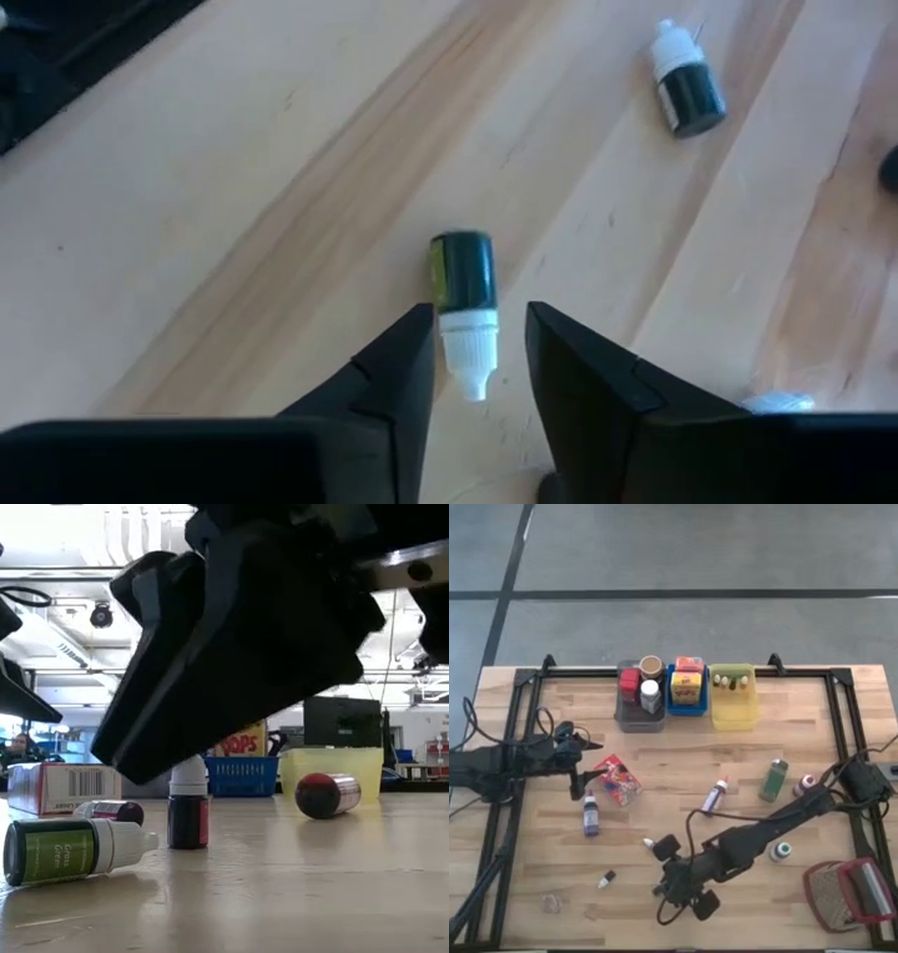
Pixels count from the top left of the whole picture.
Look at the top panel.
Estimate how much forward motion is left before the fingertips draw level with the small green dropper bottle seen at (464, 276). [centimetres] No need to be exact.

around 2 cm

